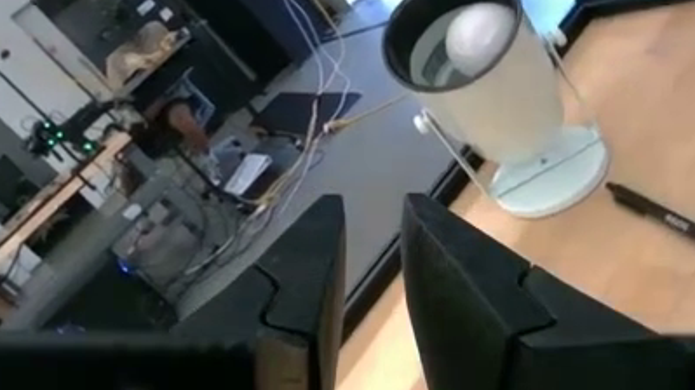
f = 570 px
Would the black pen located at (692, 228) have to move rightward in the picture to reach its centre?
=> no
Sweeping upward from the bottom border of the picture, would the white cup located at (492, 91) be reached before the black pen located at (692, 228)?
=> no
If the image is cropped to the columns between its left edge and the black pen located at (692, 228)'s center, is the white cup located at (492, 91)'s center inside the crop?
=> yes
